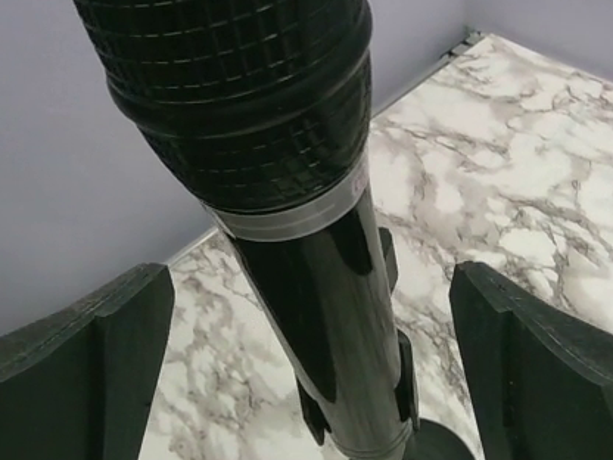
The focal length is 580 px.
Input: how far away is the spot at pixel (376, 117) from the camera in this shot
Write numbers in words.
Output: seventy-four centimetres
Input: how far away is the spot at pixel (162, 109) from the camera in this shot
Write numbers in words.
Output: nine centimetres
Input: how far away is the spot at pixel (416, 351) from the camera in this shot
Write numbers in words.
Output: fifty-three centimetres
